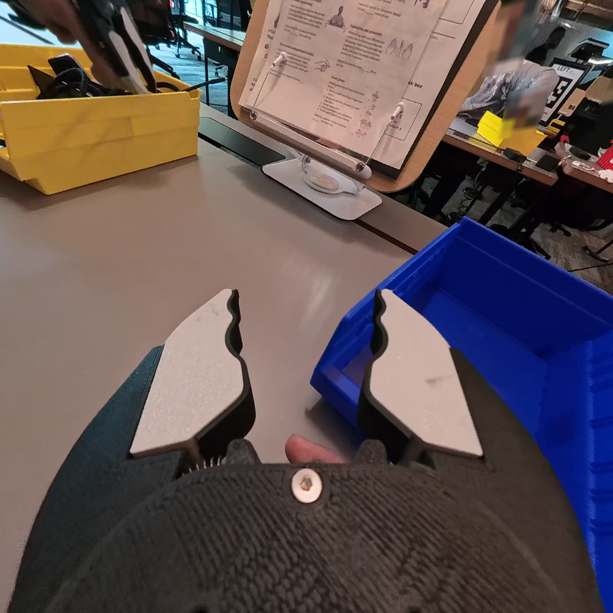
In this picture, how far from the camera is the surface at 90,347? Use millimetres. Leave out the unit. 222
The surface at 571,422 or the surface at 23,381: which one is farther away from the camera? surface at 571,422
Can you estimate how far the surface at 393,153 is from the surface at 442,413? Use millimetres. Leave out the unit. 388
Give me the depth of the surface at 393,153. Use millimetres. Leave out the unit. 359
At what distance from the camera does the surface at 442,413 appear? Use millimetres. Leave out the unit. 67
